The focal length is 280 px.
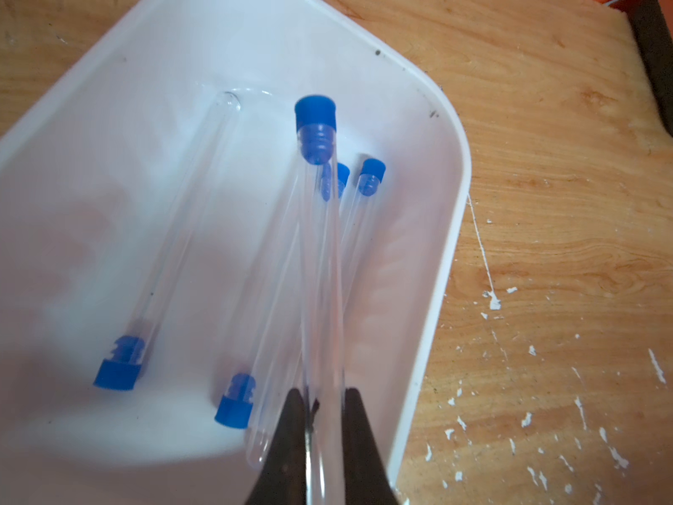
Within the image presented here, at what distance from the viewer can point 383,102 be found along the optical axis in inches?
6.70

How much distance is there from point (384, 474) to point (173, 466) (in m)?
0.114

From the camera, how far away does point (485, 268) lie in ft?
0.719

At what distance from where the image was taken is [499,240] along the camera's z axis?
0.230 meters

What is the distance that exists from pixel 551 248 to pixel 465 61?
0.178 meters

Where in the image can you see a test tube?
[321, 262]

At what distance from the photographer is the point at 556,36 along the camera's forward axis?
322mm

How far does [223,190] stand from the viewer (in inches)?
6.47

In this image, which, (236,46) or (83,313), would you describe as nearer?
(83,313)

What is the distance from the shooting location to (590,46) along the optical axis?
0.339 meters

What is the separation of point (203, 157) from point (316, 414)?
0.482 feet

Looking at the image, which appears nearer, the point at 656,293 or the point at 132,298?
the point at 132,298

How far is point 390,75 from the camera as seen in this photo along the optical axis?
157 mm

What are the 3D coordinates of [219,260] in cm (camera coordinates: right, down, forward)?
(-6.5, 0.4, 15.5)

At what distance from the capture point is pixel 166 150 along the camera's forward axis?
0.155 metres

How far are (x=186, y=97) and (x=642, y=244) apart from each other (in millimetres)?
413

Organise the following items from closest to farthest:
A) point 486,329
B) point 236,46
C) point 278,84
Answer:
point 236,46, point 278,84, point 486,329

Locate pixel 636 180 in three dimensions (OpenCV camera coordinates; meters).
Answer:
(0.318, -0.071, 0.305)
